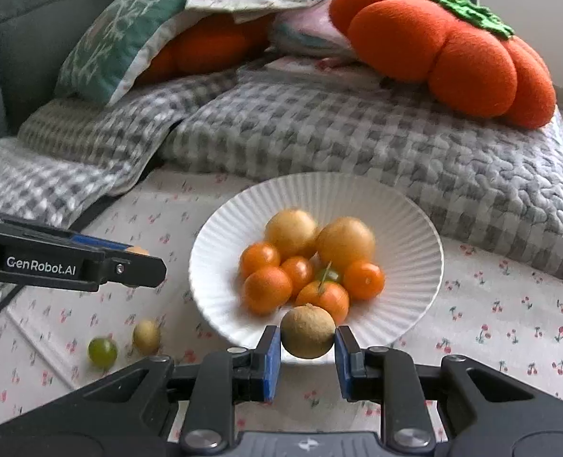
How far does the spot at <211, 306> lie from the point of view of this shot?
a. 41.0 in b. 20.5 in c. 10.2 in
c.
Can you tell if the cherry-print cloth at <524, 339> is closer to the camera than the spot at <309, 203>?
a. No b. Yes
b.
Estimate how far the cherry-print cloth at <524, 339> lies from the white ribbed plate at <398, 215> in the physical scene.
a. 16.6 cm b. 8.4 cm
a.
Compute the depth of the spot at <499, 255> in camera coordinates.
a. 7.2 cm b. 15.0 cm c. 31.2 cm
c.
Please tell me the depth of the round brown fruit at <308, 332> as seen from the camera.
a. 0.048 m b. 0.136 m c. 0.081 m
b.
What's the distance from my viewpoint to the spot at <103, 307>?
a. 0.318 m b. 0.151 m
a.
